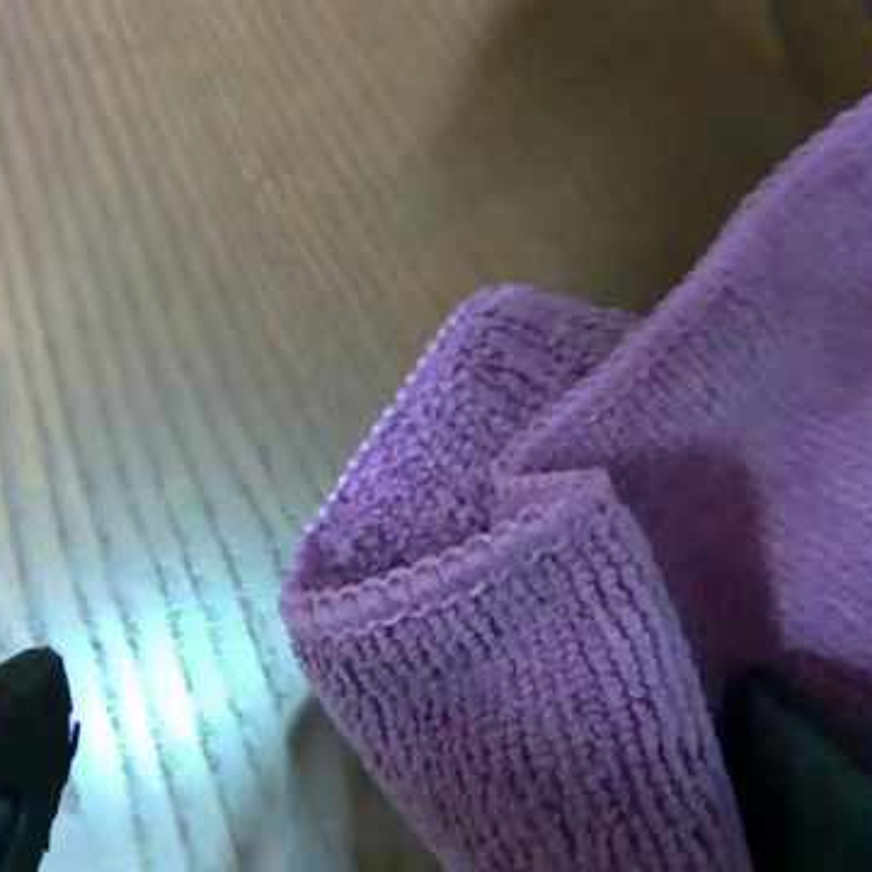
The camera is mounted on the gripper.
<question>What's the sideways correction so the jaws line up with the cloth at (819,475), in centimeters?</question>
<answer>5.1cm right.</answer>
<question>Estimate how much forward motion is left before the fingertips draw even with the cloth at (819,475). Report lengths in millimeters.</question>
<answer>12mm.</answer>
